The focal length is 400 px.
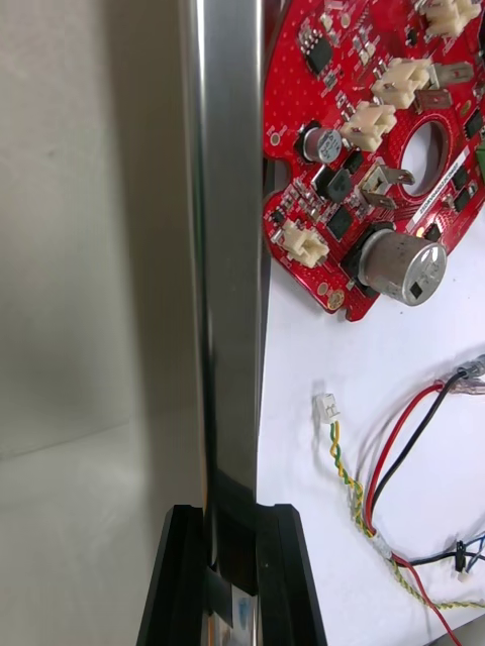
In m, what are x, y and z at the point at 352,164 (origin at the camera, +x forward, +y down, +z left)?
(0.108, -0.043, -0.032)

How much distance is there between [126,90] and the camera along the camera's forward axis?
0.266 ft

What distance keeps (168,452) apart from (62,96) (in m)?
0.093

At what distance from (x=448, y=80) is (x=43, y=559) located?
6.94 inches

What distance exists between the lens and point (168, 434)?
11.5 centimetres

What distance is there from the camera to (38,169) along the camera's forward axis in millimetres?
79

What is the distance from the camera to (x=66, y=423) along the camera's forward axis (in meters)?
0.100

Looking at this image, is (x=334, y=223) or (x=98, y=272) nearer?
(x=98, y=272)

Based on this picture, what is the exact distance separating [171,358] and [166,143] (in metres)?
0.053

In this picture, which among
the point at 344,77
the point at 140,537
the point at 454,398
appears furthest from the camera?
the point at 454,398

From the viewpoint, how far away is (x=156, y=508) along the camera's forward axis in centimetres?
12.3

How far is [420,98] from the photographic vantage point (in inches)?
4.35

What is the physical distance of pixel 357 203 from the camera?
0.113 m

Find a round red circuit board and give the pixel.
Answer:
[375, 152]

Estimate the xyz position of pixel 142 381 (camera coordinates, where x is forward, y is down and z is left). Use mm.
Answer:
(105, 15, 24)

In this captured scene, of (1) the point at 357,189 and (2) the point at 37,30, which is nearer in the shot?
(2) the point at 37,30

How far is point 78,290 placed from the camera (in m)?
0.090

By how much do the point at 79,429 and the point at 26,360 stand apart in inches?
0.92
